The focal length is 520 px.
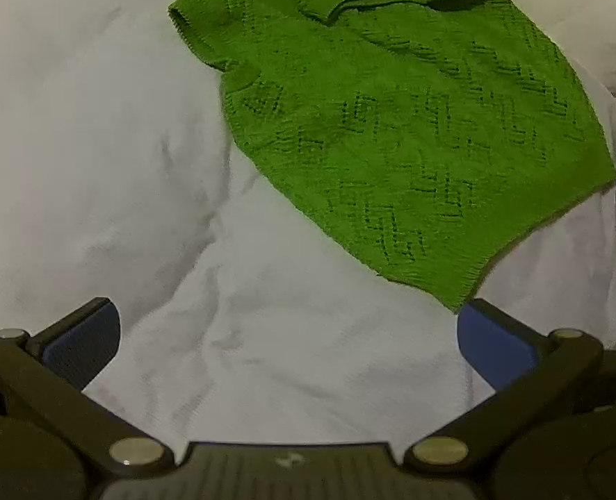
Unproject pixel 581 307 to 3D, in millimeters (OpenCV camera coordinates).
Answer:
(295, 72, 500)

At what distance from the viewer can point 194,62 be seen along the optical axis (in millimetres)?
566

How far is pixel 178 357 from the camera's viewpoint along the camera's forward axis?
1.421 feet

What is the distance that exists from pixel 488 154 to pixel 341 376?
276 millimetres

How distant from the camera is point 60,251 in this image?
0.45 m

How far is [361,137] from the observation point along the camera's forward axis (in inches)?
20.97

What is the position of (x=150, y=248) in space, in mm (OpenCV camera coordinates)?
(-151, 1, 480)

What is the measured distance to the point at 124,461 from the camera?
0.06 metres

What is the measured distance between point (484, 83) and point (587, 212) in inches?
7.72

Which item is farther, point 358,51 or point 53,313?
point 358,51

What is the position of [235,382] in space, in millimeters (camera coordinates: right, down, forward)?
(-61, 116, 432)

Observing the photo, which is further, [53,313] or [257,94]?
[257,94]

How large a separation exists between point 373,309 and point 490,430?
1.338 feet

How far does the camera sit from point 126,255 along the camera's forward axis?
469 mm

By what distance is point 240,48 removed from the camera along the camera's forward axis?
57.8cm

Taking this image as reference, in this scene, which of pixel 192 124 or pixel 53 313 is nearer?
pixel 53 313

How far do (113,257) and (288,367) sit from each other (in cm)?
19.3

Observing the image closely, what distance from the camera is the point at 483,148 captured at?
521 millimetres

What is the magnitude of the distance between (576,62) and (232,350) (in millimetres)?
558

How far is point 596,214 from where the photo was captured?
54.6cm

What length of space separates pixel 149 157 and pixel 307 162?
166 mm
